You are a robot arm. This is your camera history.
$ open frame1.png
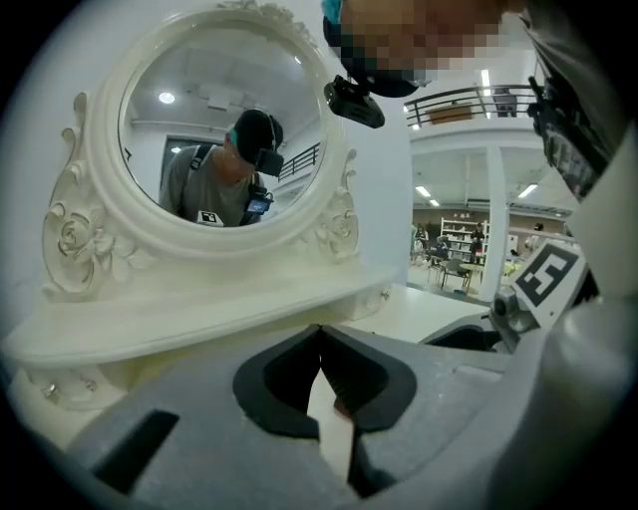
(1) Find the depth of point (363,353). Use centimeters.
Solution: 6.4 cm
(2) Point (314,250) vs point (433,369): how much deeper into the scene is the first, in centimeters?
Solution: 28.3 cm
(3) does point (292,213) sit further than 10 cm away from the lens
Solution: Yes
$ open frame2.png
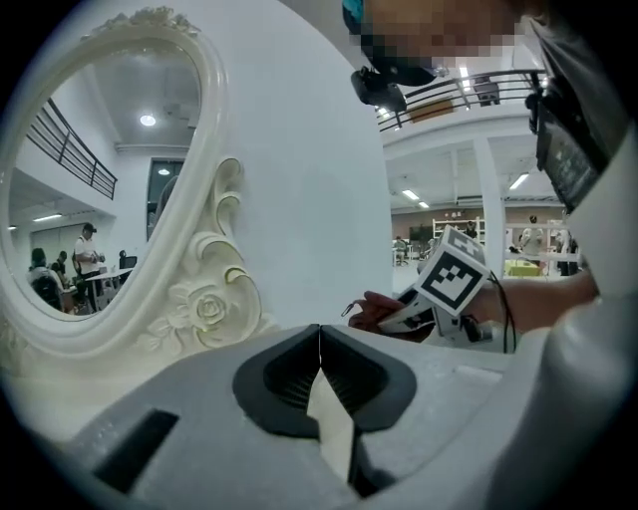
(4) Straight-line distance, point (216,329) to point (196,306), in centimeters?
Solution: 4.5 cm
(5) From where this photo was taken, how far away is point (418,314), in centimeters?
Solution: 18.0 cm
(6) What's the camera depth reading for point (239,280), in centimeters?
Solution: 20.7 cm
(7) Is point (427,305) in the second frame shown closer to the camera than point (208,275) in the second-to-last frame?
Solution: Yes
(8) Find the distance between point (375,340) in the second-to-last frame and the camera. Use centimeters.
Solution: 7.7 cm
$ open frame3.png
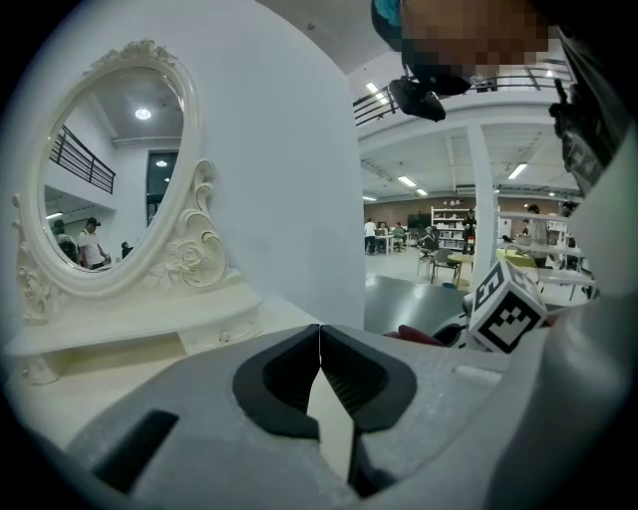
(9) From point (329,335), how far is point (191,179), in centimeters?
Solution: 34.0 cm
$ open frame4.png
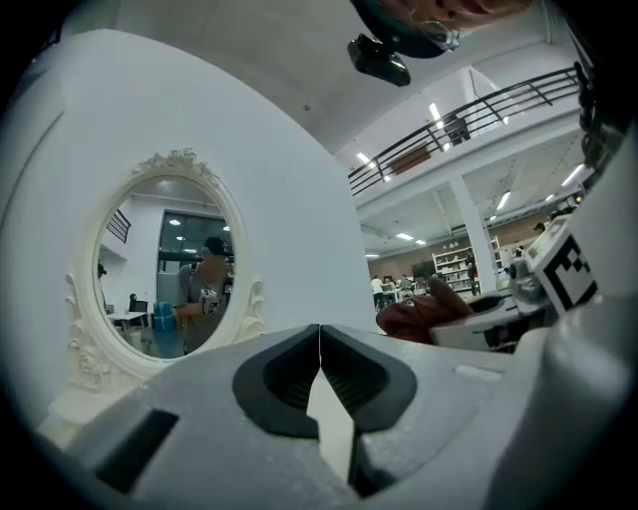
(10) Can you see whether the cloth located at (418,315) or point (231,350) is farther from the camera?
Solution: The cloth located at (418,315)
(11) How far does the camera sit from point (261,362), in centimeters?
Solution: 5.8 cm
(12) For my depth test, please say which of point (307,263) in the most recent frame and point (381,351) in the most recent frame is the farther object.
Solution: Point (307,263) in the most recent frame
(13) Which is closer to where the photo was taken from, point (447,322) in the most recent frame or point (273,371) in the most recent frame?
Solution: Point (273,371) in the most recent frame
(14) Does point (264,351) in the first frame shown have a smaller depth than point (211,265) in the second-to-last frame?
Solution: Yes
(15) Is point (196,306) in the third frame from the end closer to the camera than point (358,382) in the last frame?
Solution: No
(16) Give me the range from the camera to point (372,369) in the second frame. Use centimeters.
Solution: 5.4 cm
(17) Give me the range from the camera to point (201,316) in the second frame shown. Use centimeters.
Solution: 16.7 cm
